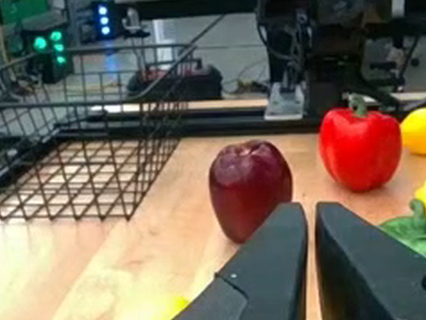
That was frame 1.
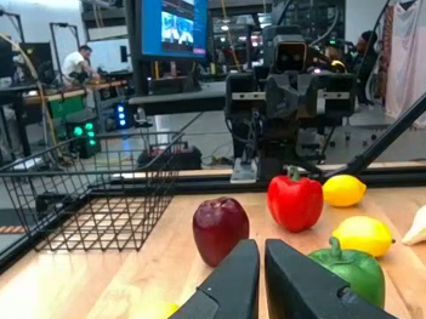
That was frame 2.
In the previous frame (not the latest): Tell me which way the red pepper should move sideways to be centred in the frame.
left
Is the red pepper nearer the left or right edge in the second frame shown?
right
